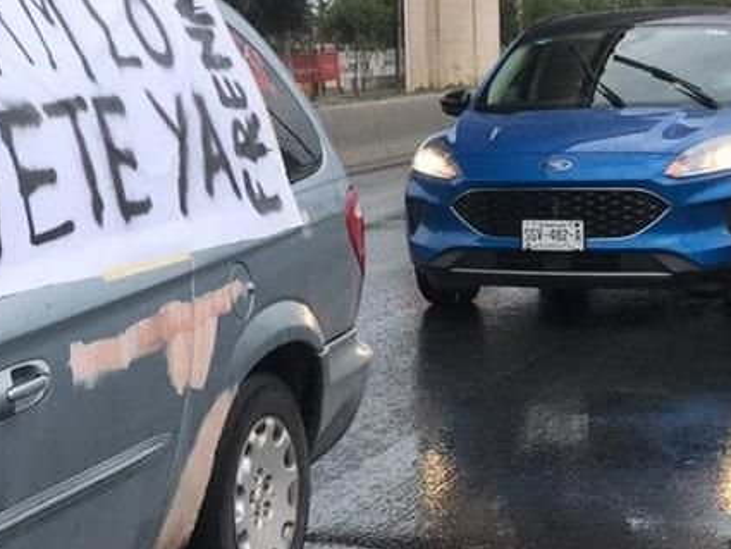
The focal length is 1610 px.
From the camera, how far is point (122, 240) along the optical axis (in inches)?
147

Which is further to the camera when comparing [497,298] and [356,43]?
[356,43]

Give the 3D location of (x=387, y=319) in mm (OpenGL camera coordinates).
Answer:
(129, -264, -9601)

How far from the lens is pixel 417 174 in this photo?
9.38 metres

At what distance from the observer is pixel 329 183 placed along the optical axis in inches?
196

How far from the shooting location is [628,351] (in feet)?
28.6

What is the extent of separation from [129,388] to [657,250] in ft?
17.9

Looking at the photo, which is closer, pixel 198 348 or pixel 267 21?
pixel 198 348

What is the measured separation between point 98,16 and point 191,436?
1.08m

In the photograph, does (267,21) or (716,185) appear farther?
(267,21)

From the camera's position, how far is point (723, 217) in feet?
29.0

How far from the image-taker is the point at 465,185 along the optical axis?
9.05 m

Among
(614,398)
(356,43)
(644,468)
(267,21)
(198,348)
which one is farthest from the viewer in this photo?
(356,43)

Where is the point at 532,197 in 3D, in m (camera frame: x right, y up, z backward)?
(0.90, 0.42, -8.86)

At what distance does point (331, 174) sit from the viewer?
503 centimetres

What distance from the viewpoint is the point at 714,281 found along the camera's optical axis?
8928 mm

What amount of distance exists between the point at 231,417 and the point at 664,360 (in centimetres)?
460

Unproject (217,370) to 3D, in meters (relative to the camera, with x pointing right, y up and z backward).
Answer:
(-0.38, -0.25, -4.13)

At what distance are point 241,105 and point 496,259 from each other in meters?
4.70

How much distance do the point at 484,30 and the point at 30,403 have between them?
1037 inches

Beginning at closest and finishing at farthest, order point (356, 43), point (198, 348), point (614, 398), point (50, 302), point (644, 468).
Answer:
point (50, 302)
point (198, 348)
point (644, 468)
point (614, 398)
point (356, 43)

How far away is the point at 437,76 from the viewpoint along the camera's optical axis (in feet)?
95.6

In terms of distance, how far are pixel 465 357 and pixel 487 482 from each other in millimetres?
2399
